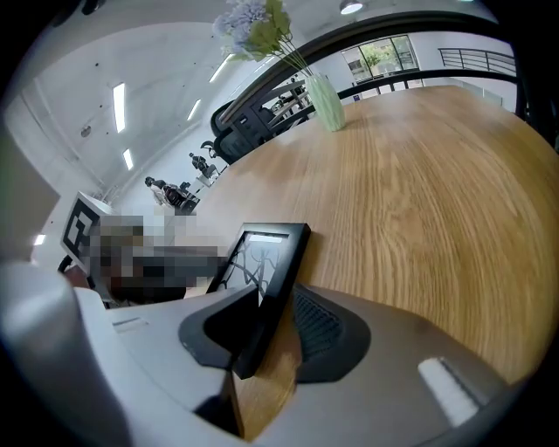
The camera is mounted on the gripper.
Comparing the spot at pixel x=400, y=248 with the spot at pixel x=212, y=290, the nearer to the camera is the spot at pixel x=400, y=248.
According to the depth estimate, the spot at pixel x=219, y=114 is 70cm from the camera.
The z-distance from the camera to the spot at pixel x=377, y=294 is 7cm.
